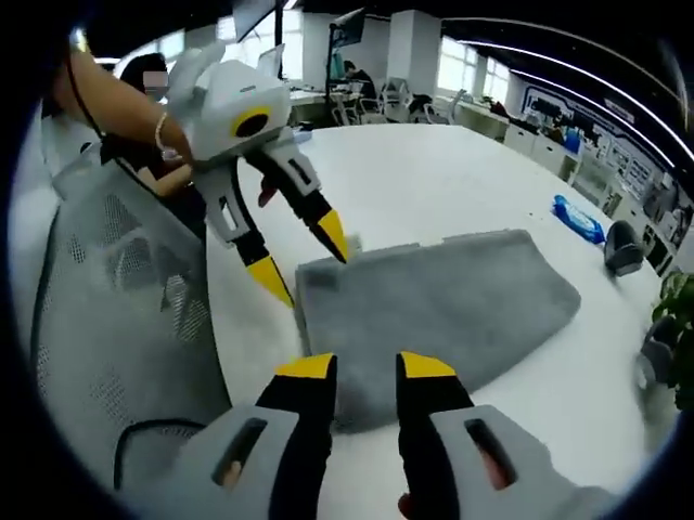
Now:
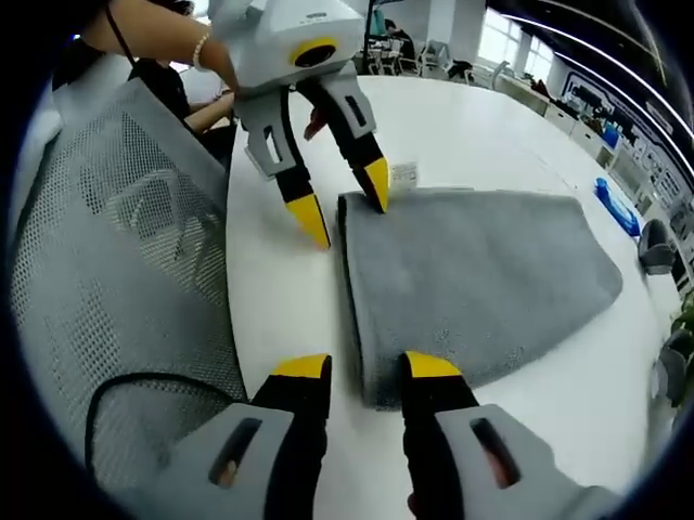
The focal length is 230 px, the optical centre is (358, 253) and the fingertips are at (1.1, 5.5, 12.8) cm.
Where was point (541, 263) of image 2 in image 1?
[492, 299]
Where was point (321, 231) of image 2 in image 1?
[282, 290]
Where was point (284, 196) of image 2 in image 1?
[244, 260]
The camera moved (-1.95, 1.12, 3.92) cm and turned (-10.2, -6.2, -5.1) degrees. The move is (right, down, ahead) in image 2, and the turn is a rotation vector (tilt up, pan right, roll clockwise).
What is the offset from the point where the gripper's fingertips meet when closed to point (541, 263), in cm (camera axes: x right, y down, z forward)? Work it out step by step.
Match in image 1: (492, 299)
Lens distortion: too large to triangulate
Depth by eye: about 16.5 cm
Right of the camera: about 17.2 cm
Down from the camera: about 1.0 cm
From the fingertips = (right, down, depth) - fingertips = (17.2, 1.0, 16.5) - (1.1, 5.5, 12.8) = (16.1, -4.5, 3.7) cm
Between the fingers? no
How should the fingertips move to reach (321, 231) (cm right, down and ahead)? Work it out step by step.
Match in image 1: (282, 290)
Lens distortion: too large to triangulate
Depth by eye: about 17.6 cm
Right of the camera = (x - centre x) * depth / focal length = (321 - 358) * 17.6 / 230 = -2.8 cm
Down from the camera = (y - centre y) * depth / focal length = (231 - 253) * 17.6 / 230 = -1.7 cm
From the fingertips = (right, down, depth) - fingertips = (-2.8, -1.7, 17.6) - (1.1, 5.5, 12.8) = (-3.9, -7.2, 4.8) cm
Between the fingers? no
